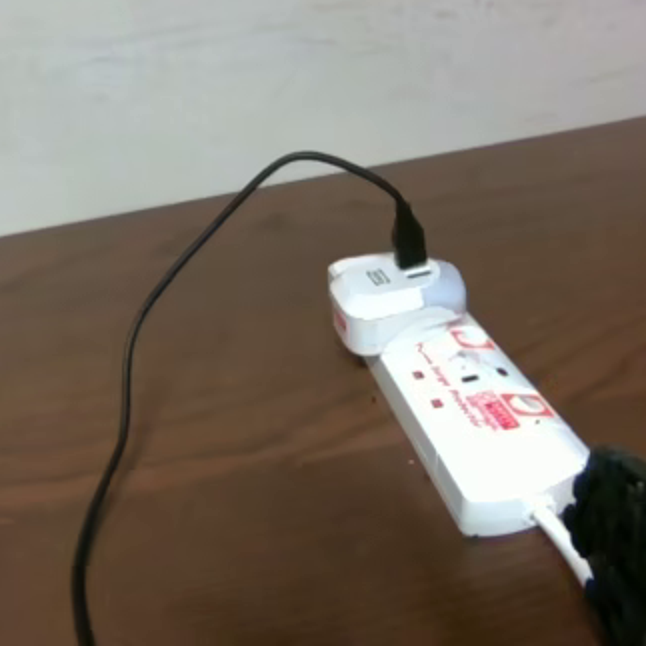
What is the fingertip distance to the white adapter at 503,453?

0.222 metres.

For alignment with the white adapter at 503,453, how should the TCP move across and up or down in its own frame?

0.116 metres to the right, then 0.112 metres down.

